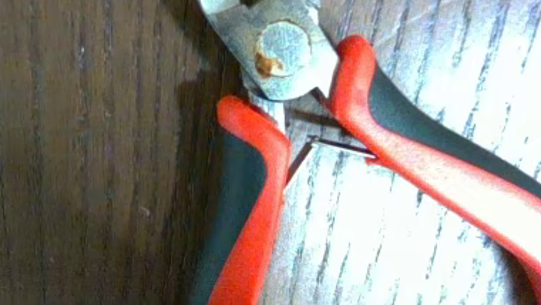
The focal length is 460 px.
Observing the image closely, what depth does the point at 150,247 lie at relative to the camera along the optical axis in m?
0.086

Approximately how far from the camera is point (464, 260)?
0.317 ft

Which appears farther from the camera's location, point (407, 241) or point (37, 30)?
point (407, 241)

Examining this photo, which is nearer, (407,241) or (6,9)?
(6,9)

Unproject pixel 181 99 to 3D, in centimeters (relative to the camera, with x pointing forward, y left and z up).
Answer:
(7.9, 1.5, 0.9)

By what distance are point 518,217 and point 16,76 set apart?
0.292ft

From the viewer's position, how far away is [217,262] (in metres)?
0.080

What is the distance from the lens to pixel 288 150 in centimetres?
8.0

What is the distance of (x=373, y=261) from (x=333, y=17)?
0.153 feet

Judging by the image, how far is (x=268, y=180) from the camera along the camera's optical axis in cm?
7.8

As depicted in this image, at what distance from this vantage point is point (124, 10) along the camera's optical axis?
73 millimetres

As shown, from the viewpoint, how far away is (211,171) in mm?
83

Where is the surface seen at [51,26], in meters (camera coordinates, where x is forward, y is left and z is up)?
(0.072, 0.035, 0.021)

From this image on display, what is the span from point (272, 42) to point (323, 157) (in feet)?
0.079

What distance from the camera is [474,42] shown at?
0.085 m

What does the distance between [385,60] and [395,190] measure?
0.024m

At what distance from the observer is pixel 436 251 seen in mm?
95

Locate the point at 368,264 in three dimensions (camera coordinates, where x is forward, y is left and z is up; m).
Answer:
(0.094, -0.019, -0.022)

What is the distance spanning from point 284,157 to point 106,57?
1.34 inches

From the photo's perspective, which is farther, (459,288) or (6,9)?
(459,288)

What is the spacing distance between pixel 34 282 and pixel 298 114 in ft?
0.197
